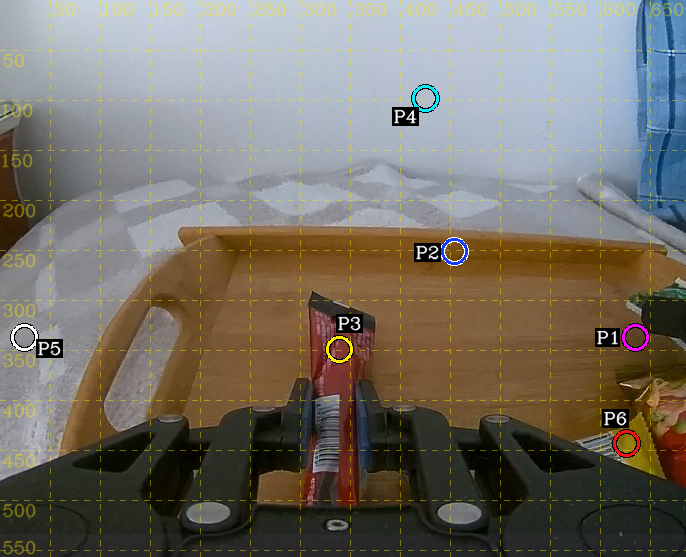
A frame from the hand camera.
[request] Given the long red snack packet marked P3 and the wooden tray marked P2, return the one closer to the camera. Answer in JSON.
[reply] {"estimate": "long red snack packet"}
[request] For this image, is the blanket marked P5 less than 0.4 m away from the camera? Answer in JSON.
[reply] {"estimate": true}
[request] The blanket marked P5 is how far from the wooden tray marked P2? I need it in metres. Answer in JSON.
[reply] {"estimate_m": 0.299}
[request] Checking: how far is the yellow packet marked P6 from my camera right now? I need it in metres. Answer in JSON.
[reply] {"estimate_m": 0.139}
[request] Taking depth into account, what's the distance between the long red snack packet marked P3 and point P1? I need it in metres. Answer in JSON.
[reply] {"estimate_m": 0.192}
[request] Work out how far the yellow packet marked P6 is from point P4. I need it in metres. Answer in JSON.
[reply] {"estimate_m": 0.434}
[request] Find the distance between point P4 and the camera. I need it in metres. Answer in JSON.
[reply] {"estimate_m": 0.469}
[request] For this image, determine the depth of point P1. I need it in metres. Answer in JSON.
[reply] {"estimate_m": 0.219}
